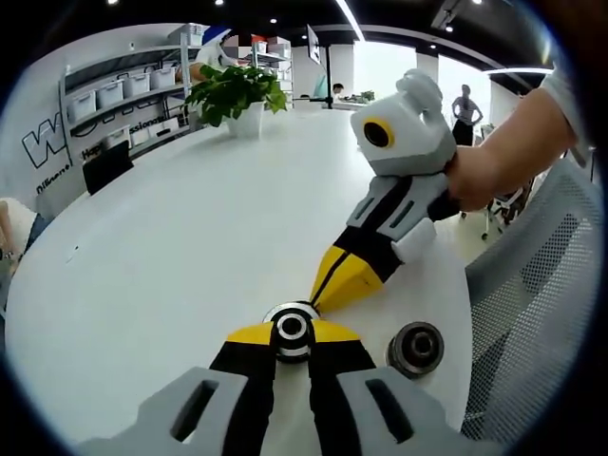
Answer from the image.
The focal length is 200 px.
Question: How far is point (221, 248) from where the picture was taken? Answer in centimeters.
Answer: 21.1 centimeters

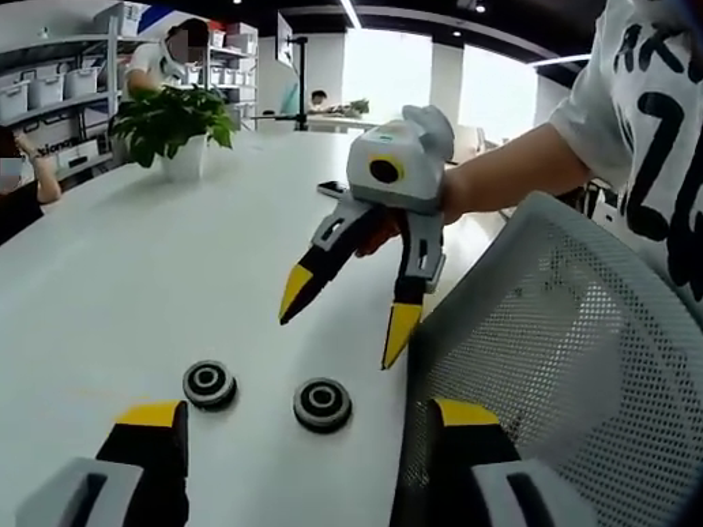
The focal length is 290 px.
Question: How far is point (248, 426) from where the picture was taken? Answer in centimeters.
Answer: 18.2 centimeters

